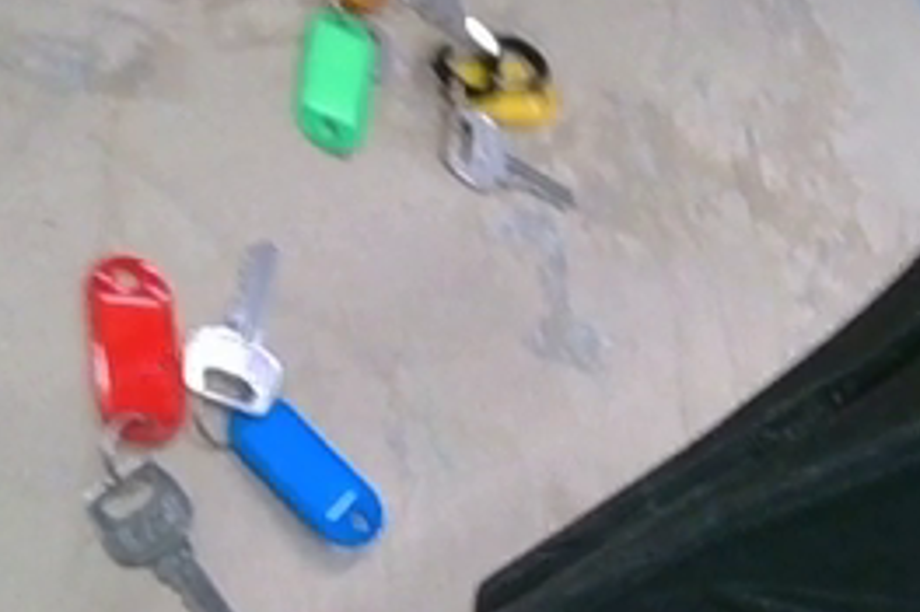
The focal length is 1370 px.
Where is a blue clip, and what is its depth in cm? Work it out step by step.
Location: (278, 442)
Opposite edges: (247, 414), (373, 540)
Span in the image = sqrt((373 - 247)^2 + (540 - 414)^2) = 178 px
Actual span: about 4.5 cm
Depth = focal length * actual span / span in the image = 1370 * 4.5 / 178 = 34.6 cm
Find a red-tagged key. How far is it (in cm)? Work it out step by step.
Location: (127, 295)
Opposite edges: (94, 354), (177, 348)
Span in the image = sqrt((177 - 94)^2 + (354 - 348)^2) = 83 px
Actual span: about 2.0 cm
Depth = focal length * actual span / span in the image = 1370 * 2.0 / 83 = 33.0 cm
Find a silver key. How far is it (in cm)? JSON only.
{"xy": [145, 512], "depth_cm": 31.5}
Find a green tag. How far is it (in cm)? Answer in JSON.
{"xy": [337, 43], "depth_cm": 40.0}
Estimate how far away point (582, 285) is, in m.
0.439
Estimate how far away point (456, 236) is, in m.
0.411
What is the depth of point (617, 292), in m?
0.449
